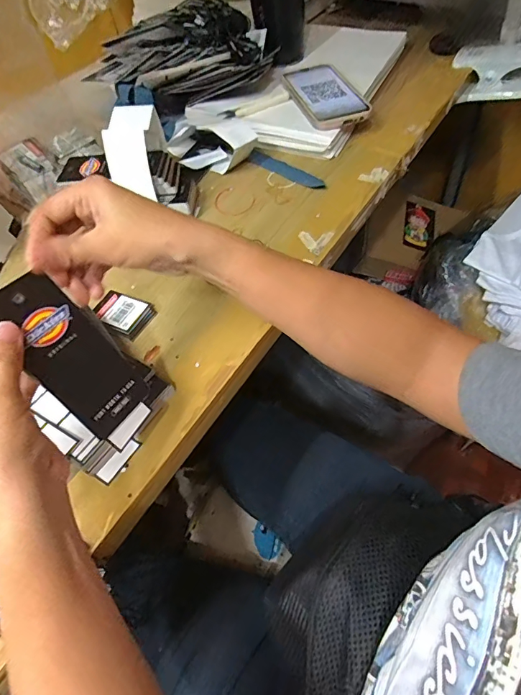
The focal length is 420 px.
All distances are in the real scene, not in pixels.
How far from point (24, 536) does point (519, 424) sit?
278mm

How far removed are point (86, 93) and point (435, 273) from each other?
2.167ft

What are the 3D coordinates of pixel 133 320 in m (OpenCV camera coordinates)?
(-0.118, -0.026, 0.405)

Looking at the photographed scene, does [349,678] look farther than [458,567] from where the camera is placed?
Yes

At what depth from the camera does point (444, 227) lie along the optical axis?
1.021 metres

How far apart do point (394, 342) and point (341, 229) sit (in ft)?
0.630

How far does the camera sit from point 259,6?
592 millimetres

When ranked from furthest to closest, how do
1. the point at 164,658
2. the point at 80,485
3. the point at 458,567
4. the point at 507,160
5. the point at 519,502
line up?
the point at 507,160 → the point at 164,658 → the point at 80,485 → the point at 519,502 → the point at 458,567

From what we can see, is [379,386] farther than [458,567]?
Yes

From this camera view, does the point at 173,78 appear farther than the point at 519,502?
Yes

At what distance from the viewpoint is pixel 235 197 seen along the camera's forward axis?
50.2 cm

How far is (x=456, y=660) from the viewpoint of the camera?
0.217 meters

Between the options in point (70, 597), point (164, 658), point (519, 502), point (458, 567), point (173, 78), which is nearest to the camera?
point (70, 597)

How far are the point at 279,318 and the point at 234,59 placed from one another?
1.472 ft

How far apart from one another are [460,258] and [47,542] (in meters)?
0.739

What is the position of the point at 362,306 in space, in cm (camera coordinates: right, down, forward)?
(7.5, -3.0, 30.1)

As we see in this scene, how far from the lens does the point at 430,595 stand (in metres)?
0.254

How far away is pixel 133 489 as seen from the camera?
0.315 meters

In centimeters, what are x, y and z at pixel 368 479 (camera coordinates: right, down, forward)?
(13.4, 16.1, 50.8)

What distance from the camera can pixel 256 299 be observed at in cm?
30.7

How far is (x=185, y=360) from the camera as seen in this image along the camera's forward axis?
37.6 cm

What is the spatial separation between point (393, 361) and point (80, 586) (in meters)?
0.241

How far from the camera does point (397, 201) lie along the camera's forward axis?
97.6 centimetres
